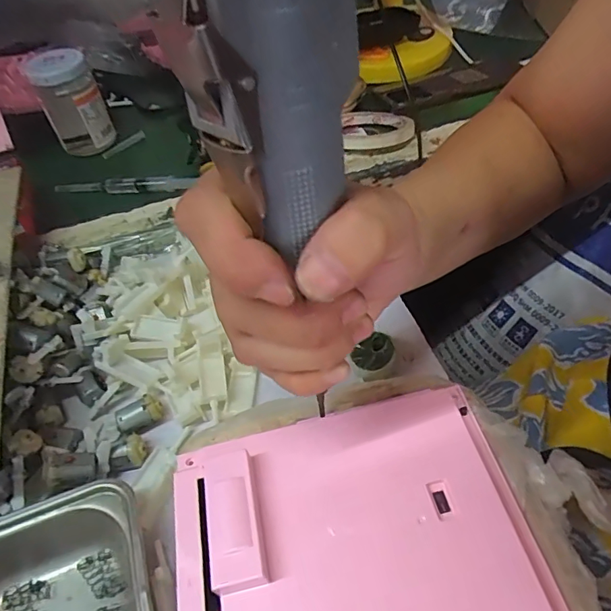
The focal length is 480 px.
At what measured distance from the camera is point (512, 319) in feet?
2.769

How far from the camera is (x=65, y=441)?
0.312 m

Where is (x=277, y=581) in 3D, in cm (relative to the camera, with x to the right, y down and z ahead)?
(-1.2, 11.9, 20.8)

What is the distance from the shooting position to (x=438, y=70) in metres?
0.608

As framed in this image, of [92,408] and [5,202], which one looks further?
[5,202]

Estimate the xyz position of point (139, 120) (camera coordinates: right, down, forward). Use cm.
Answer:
(-21.1, -23.5, 61.4)

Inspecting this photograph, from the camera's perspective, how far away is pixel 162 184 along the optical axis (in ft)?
1.586

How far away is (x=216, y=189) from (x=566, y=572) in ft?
0.726

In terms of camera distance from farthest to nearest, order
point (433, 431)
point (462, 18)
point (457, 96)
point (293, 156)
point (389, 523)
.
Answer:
point (462, 18)
point (457, 96)
point (433, 431)
point (389, 523)
point (293, 156)

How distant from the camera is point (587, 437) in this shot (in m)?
0.331

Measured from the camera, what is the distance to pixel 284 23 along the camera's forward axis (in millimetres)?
109

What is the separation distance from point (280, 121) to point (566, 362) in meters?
0.382

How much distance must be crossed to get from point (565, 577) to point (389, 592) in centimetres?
8.2

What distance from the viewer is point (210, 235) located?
14.8cm

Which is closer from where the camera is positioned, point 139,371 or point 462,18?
point 139,371

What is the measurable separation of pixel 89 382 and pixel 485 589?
0.266 meters

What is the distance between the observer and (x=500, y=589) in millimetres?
202

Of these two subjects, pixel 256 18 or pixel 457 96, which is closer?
pixel 256 18

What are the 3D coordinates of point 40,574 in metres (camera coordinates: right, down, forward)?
(-0.146, 0.148, 0.266)

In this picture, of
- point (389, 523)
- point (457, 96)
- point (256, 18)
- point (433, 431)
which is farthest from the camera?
point (457, 96)

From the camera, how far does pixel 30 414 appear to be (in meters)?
0.316

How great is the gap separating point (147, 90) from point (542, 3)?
53.4cm
